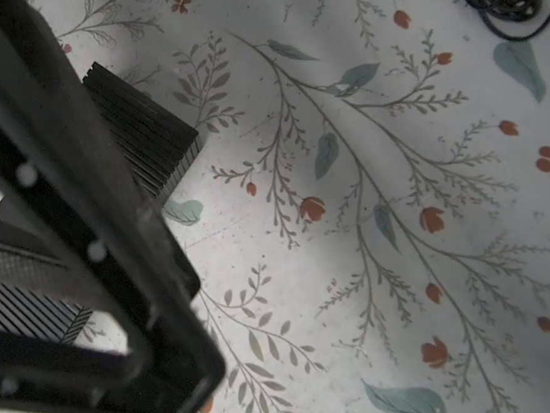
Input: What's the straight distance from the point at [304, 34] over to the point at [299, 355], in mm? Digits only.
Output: 153
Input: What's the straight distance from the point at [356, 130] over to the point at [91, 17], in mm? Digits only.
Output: 159
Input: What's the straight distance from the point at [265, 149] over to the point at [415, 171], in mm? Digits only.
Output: 71
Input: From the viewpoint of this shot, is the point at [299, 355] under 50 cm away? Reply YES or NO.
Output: YES
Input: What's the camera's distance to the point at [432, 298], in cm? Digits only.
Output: 22.8
